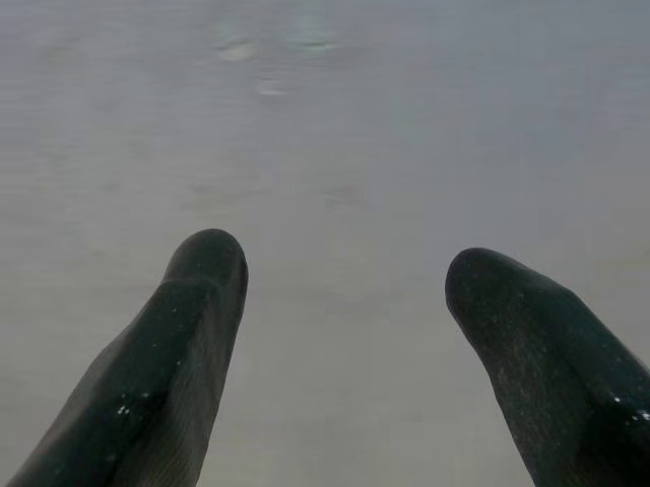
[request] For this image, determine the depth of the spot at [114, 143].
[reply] approximately 11.0 in
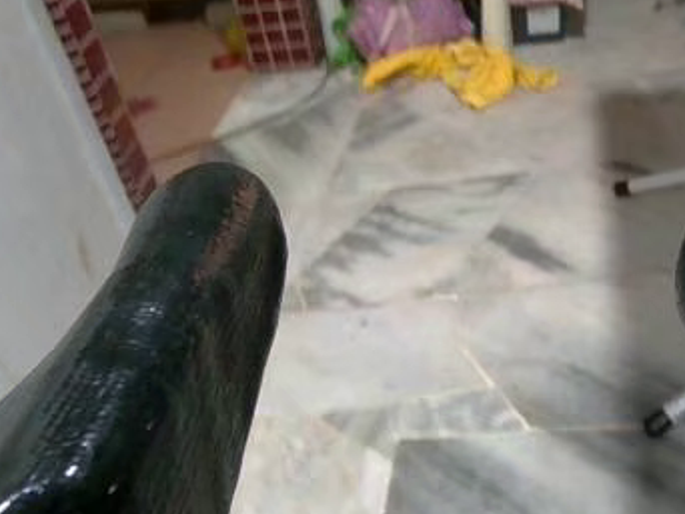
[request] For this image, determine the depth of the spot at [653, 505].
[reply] approximately 36.3 in
